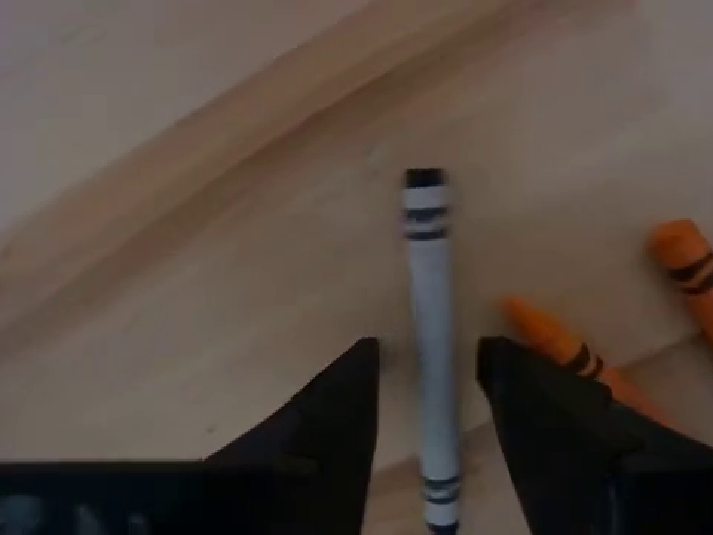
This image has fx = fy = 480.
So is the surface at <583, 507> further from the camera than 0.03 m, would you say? Yep.
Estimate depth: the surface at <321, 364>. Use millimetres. Roughly 108 mm.
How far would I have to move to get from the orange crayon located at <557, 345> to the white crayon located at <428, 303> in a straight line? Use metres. That's roughly 0.027 m.
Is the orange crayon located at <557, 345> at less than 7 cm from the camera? Nope.
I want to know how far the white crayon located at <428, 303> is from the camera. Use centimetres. Close to 9.8 cm.
